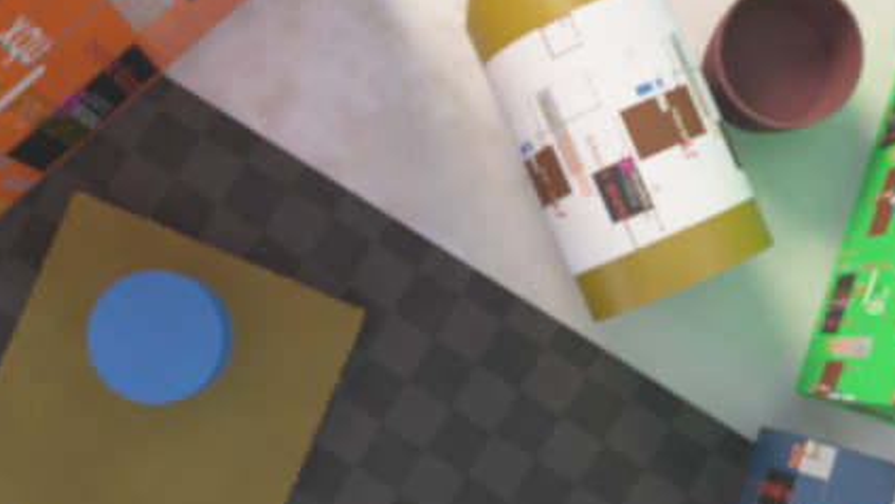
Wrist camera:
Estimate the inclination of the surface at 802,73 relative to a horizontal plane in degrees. 0°
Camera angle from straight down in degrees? 5°
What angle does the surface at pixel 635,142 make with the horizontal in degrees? 6°
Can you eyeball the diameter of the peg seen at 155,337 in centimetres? 3.7 cm
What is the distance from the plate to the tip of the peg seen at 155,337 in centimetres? 2.5 cm
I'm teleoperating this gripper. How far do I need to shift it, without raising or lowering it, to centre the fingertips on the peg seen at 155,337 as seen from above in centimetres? 6.8 cm
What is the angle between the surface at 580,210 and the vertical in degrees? 38°
